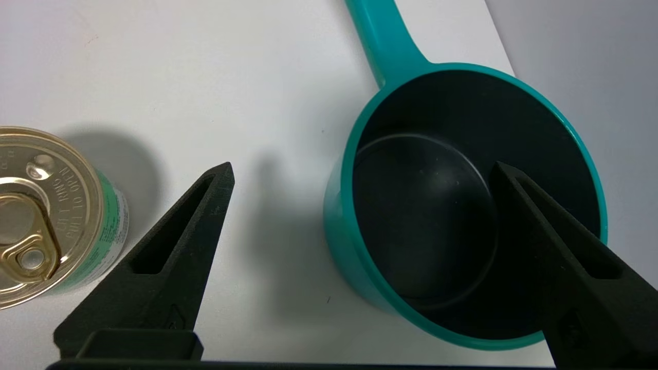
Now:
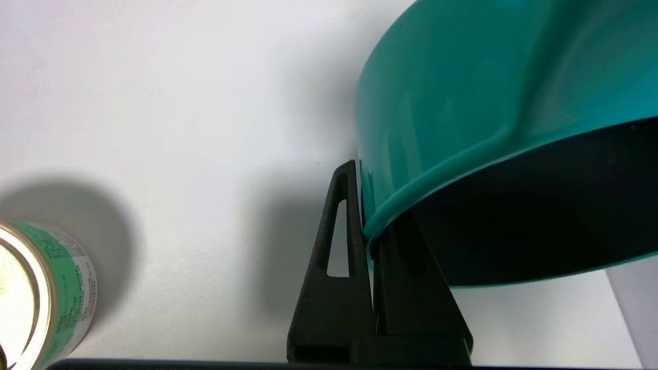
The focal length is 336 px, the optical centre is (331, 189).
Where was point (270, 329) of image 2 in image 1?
[273, 274]
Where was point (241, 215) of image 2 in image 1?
[253, 174]
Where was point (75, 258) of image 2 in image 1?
[115, 189]
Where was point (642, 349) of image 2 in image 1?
hidden
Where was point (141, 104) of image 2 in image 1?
[175, 76]
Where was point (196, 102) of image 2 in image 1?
[221, 78]
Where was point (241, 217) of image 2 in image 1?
[253, 176]
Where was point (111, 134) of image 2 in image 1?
[149, 98]
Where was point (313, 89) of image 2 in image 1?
[321, 75]
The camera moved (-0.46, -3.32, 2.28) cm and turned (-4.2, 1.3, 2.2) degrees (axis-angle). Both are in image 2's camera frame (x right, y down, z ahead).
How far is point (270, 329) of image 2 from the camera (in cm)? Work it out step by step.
In image 1: (273, 274)
Lens distortion: small
With the camera's turn undone = (273, 274) rotated by (4.2, -1.3, -2.2) degrees = (269, 251)
Parallax in y = 251 - 329 = -78 px
Pixels from centre = 251 - 189 = 62 px
Depth = (focal length * move down - pixels from centre * move ahead) / parallax = (336 * (-3.32) - 62 * 2.28) / (-78) = (-1115.52 - 141.36) / (-78) = -1256.88 / (-78) = 16.1 cm
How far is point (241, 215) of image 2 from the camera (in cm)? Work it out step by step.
In image 1: (253, 174)
Lens distortion: small
With the camera's turn undone = (253, 174) rotated by (4.2, -1.3, -2.2) degrees = (243, 152)
Parallax in y = 152 - 215 = -63 px
Pixels from centre = 152 - 189 = -37 px
Depth = (focal length * move down - pixels from centre * move ahead) / parallax = (336 * (-3.32) - (-37) * 2.28) / (-63) = (-1115.52 - (-84.36)) / (-63) = -1031.16 / (-63) = 16.4 cm
